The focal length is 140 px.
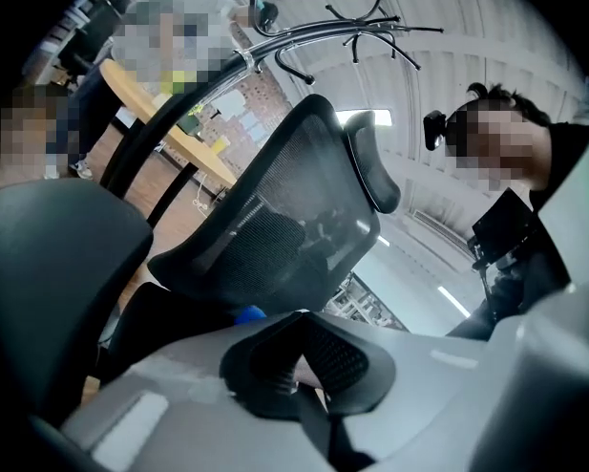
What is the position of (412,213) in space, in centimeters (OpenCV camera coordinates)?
(212.5, -41.2, 213.9)

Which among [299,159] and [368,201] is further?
[368,201]

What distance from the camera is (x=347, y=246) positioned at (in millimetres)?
430

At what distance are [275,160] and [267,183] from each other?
0.044m

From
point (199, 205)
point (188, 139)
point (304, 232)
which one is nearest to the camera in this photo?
point (304, 232)

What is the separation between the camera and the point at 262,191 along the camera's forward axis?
9.55 inches

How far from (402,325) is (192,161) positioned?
4571mm

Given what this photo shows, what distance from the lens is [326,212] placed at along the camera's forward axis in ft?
1.140

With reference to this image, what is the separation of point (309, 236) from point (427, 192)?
99.87 inches

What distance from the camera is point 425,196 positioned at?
1.782 meters

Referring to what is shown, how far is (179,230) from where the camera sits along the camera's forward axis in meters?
1.100

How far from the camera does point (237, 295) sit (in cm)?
29.0

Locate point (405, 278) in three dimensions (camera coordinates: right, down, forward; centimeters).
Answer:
(279.5, 107.6, 302.1)

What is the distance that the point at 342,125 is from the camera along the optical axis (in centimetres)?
29.7

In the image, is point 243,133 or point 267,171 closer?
point 267,171

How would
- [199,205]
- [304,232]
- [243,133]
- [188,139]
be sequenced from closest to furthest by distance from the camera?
[304,232]
[188,139]
[199,205]
[243,133]

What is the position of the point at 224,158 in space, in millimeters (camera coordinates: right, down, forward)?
(-1133, -1262, 2057)

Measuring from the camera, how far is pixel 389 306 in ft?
10.154

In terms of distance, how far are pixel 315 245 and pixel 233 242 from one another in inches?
7.68

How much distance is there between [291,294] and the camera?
1.189ft

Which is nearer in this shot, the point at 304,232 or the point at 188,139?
the point at 304,232

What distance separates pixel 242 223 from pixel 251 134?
2.535m

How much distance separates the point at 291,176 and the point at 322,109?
0.563ft
